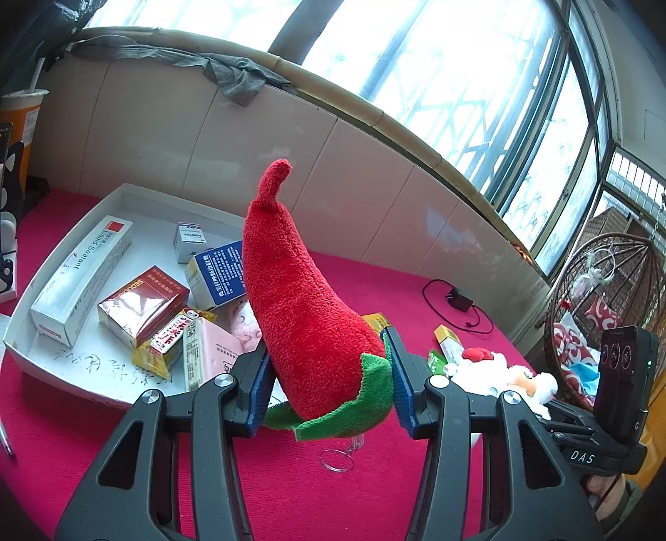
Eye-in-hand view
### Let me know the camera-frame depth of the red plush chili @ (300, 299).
The depth is 0.095 m.

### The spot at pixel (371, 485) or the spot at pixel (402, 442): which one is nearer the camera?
The spot at pixel (371, 485) is nearer the lens.

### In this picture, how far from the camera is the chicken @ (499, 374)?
0.154 m, roughly.

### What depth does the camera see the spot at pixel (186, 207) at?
Around 0.336 m.

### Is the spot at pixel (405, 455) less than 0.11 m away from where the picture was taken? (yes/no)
no

